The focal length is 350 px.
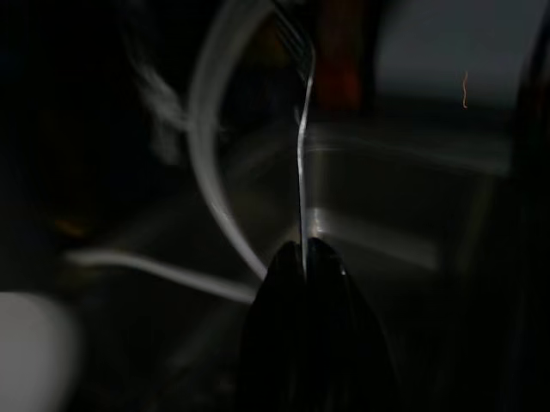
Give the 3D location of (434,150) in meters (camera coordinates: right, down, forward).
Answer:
(0.223, -0.077, 0.492)

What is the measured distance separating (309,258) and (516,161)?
465 millimetres

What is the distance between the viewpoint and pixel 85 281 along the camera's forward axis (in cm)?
34.4

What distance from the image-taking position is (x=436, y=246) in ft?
1.762

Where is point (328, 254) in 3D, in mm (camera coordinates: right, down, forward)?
(14, 13, 93)

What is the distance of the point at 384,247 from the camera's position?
22.71 inches

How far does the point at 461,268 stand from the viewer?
0.469m

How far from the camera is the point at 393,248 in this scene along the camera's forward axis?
0.570 m

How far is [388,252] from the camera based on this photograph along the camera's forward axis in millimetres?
570

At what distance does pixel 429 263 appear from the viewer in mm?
529

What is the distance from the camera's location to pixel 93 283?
1.140 ft

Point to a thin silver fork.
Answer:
[301, 152]
